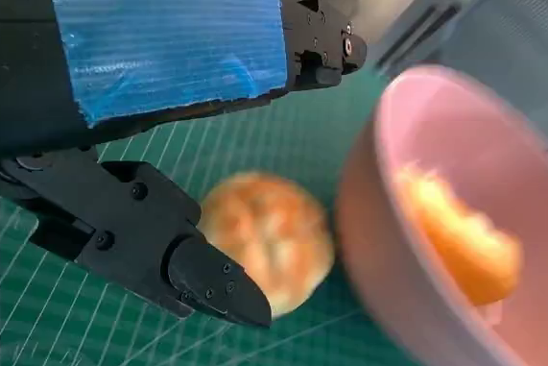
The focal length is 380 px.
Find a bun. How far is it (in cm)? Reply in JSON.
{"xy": [268, 238], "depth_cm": 17.0}
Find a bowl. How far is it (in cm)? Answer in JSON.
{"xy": [409, 305], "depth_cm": 15.9}
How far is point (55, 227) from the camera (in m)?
0.076
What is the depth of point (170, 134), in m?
0.228
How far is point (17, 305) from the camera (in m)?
0.148
